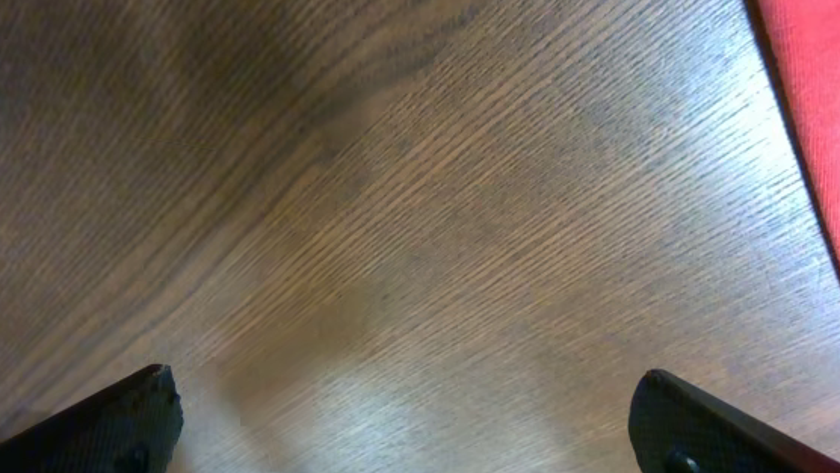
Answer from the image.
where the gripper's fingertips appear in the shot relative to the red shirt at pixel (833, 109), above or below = Below.
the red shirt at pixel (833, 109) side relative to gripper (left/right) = Right.
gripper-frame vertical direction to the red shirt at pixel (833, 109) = Up.
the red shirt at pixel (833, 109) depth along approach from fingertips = 7 cm.
